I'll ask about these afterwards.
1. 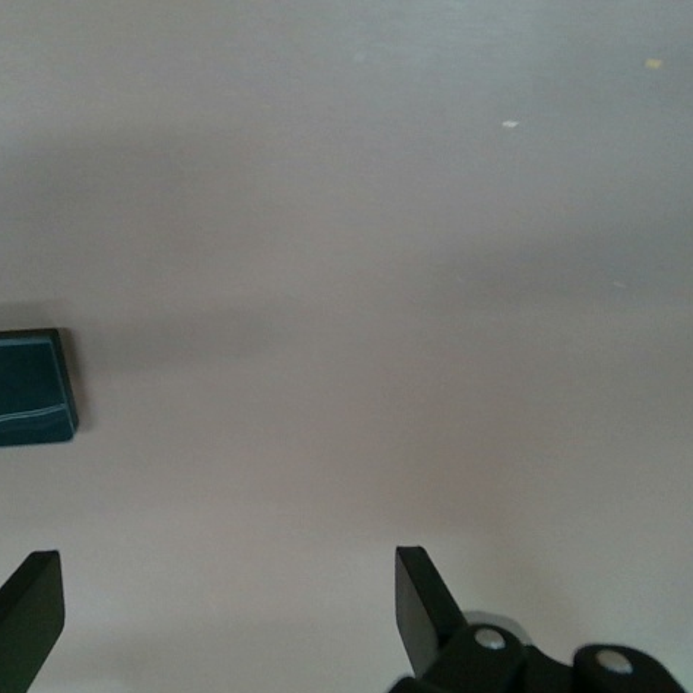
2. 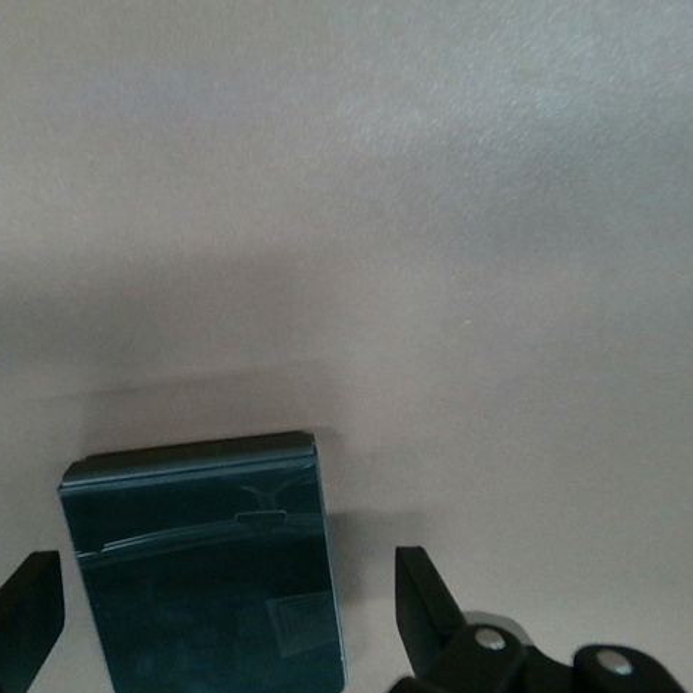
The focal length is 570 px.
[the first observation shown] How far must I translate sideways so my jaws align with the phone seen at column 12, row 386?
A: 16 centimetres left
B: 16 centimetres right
A: 16 centimetres left
